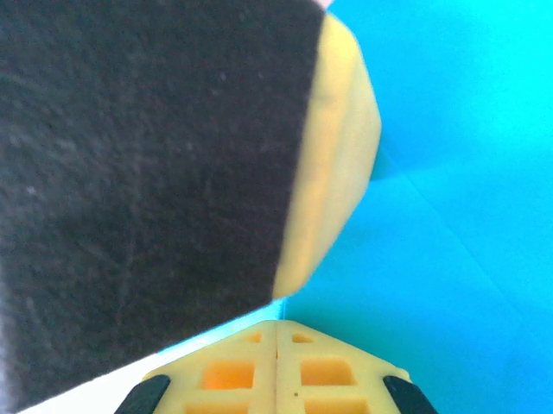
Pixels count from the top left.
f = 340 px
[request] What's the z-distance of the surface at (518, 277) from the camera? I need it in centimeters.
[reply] About 6.6 cm
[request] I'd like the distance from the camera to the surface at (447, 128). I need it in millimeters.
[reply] About 68 mm
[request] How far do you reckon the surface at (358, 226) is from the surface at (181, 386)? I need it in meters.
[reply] About 0.050 m
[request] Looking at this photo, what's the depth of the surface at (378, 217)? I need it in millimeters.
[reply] About 79 mm
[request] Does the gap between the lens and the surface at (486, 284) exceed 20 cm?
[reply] No
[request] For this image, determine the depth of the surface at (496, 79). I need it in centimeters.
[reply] About 6.2 cm
